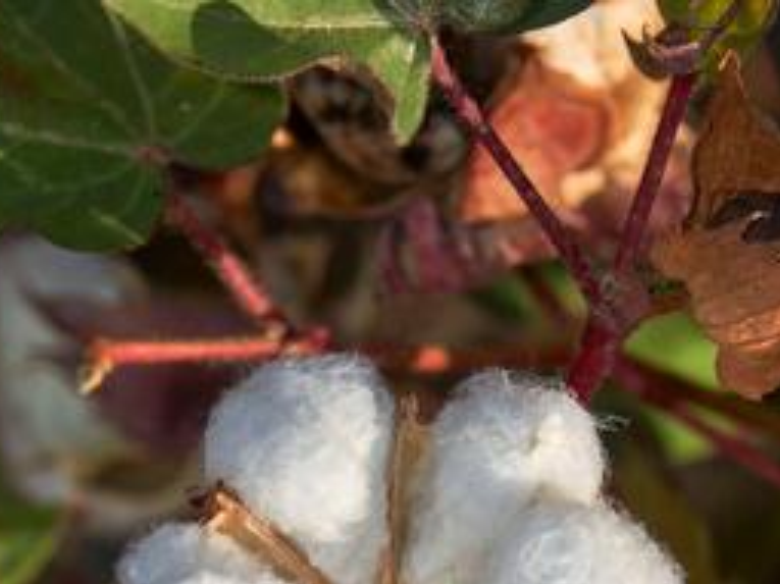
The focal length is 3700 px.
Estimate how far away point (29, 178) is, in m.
0.51
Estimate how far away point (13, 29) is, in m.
0.50
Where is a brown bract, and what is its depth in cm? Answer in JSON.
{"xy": [757, 246], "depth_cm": 46.7}
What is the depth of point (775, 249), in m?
0.47
